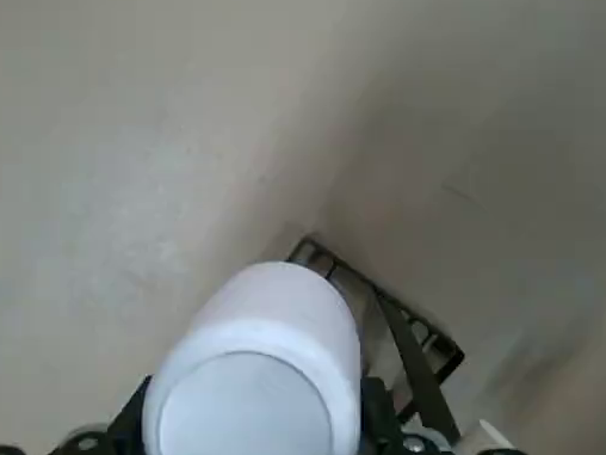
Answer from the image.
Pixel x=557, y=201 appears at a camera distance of 301mm.
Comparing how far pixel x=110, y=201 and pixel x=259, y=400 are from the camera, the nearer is pixel x=259, y=400.
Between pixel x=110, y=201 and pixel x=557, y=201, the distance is 289mm.
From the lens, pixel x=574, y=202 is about 301mm away.
